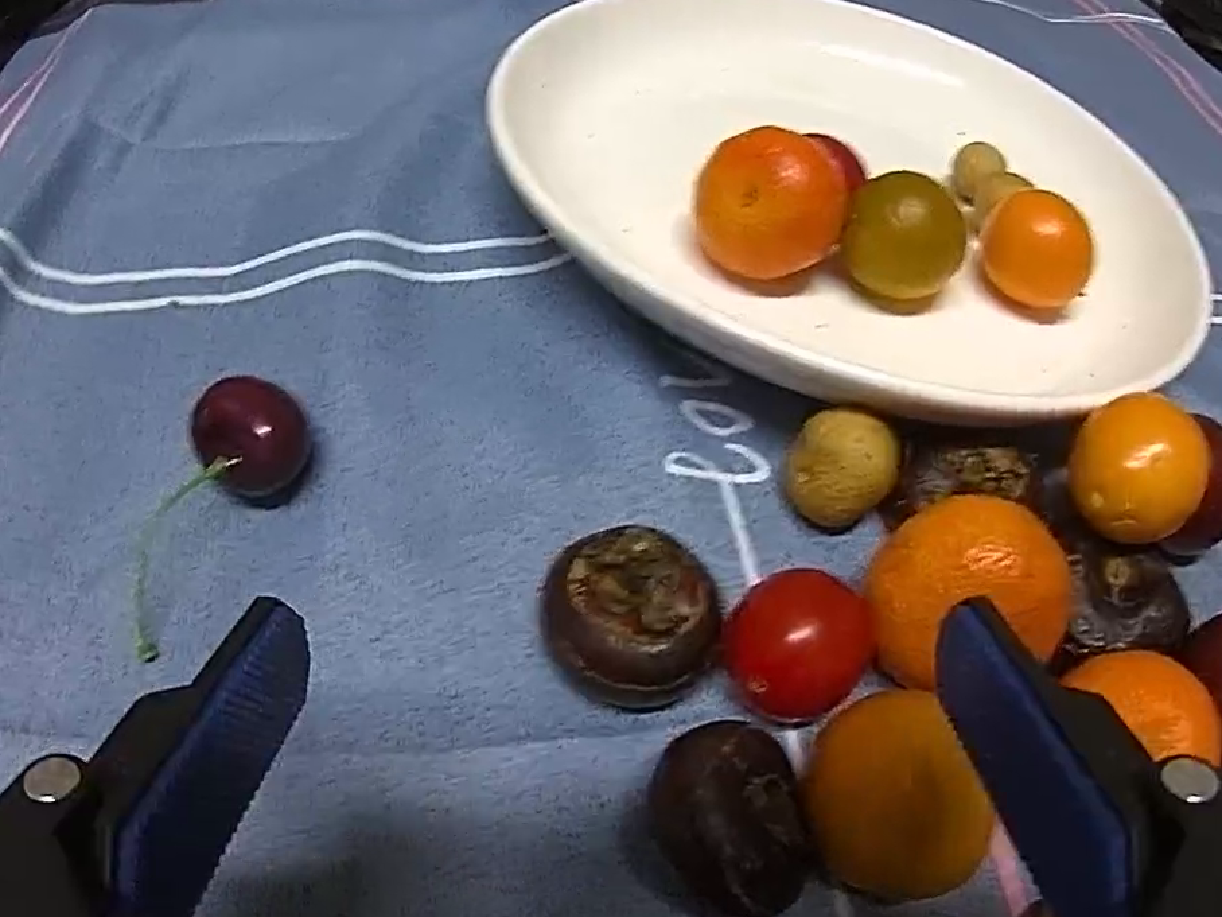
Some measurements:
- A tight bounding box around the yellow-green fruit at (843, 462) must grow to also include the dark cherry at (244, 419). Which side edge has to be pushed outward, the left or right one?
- Left
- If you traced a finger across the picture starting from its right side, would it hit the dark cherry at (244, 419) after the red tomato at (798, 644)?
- Yes
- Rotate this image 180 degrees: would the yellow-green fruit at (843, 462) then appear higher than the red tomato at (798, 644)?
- No
